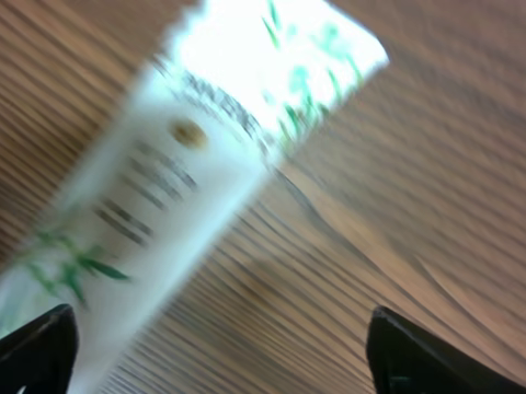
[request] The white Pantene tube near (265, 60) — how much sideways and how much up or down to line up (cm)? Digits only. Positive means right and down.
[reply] 1.9, -6.1
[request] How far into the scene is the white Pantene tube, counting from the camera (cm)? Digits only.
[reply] 14.9
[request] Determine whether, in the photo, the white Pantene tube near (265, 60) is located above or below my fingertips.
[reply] above
